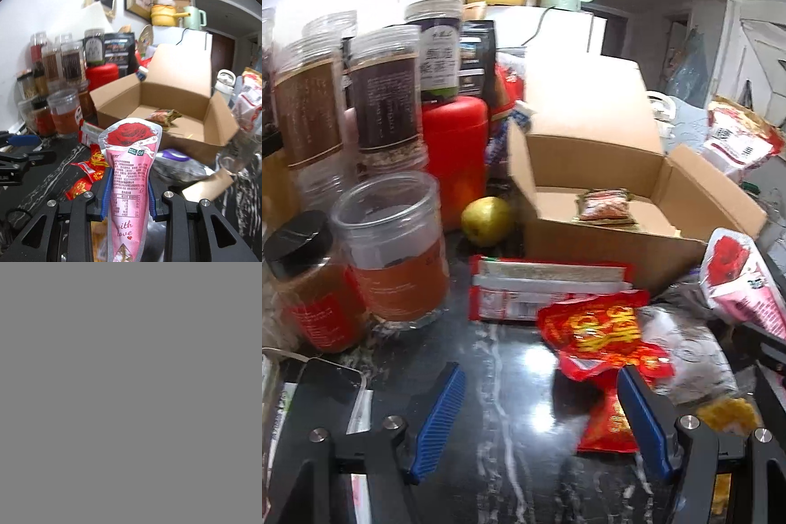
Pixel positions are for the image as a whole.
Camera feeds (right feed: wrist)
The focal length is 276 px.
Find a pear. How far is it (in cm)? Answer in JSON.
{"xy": [486, 220], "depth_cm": 26.6}
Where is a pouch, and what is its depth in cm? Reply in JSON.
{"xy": [745, 283], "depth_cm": 13.3}
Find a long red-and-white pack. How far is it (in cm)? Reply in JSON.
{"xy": [548, 288], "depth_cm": 22.1}
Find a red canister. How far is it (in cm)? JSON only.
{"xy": [455, 144], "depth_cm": 23.6}
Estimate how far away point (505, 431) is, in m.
0.174
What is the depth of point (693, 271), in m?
0.221
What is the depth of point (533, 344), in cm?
22.6
